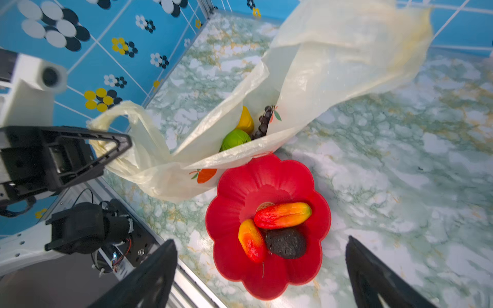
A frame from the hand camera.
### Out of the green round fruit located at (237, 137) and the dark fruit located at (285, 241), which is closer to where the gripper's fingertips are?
The dark fruit

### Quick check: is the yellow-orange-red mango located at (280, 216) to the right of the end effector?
Yes

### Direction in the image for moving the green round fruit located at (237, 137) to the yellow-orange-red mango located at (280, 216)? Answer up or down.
Down

